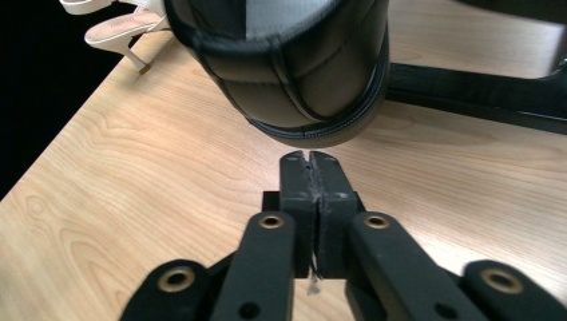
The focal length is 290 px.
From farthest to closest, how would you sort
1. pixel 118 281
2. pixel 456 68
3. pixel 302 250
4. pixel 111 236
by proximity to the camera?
pixel 111 236, pixel 118 281, pixel 456 68, pixel 302 250

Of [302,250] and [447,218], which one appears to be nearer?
[302,250]

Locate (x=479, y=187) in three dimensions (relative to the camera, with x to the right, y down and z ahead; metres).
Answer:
(0.121, 0.017, 0.178)

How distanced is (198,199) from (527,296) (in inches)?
9.21

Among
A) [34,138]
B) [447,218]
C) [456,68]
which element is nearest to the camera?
[447,218]

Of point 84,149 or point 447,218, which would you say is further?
point 84,149

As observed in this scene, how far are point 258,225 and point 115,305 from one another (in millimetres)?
231

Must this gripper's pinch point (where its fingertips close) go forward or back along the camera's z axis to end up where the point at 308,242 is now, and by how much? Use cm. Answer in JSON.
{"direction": "back", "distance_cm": 3.0}

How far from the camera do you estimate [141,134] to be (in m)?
0.33

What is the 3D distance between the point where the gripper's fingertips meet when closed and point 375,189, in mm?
106

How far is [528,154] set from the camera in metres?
0.18

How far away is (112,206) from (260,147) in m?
0.16

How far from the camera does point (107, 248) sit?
26.6 centimetres

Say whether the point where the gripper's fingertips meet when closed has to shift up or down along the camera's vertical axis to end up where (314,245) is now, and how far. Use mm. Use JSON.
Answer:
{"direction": "down", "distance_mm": 18}

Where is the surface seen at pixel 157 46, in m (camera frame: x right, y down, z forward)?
(-0.179, -0.162, 0.411)

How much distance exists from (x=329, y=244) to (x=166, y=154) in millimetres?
254

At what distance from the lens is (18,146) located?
0.41 meters

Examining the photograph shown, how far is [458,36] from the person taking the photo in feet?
0.77

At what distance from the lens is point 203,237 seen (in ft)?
0.77

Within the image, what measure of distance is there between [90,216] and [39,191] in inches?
4.43

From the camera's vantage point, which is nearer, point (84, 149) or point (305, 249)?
point (305, 249)

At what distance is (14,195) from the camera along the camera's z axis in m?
0.36

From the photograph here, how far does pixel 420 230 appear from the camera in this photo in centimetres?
17.9

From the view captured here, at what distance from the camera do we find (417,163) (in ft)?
0.65

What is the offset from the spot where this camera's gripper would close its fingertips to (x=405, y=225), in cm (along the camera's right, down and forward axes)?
(6.9, 3.5, 7.1)

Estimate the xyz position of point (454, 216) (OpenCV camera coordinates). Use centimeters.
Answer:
(10.4, 3.4, 17.6)

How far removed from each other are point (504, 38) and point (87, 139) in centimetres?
44.4
